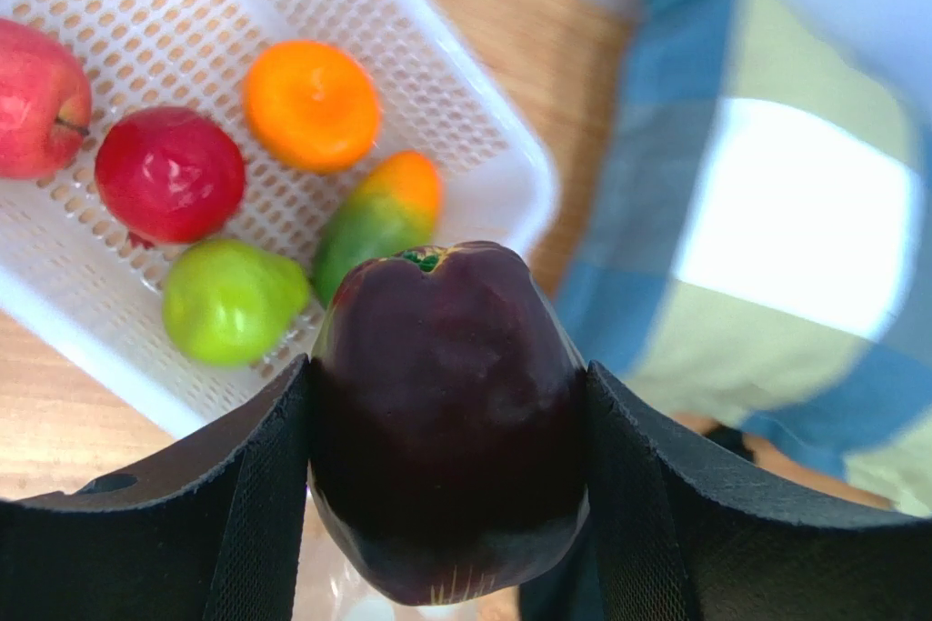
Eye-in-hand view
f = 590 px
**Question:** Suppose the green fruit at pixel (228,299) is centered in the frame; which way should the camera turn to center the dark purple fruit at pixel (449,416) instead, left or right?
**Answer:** Right

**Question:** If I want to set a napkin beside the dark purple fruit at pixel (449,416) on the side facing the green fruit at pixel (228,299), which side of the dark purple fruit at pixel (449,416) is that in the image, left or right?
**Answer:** Left

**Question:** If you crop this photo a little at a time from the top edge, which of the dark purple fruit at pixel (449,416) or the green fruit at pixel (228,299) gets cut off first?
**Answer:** The green fruit

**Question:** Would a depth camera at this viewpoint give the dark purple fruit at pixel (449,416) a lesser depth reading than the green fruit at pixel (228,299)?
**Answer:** Yes

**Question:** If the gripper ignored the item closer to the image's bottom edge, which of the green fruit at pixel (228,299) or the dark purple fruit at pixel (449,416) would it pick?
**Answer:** The green fruit

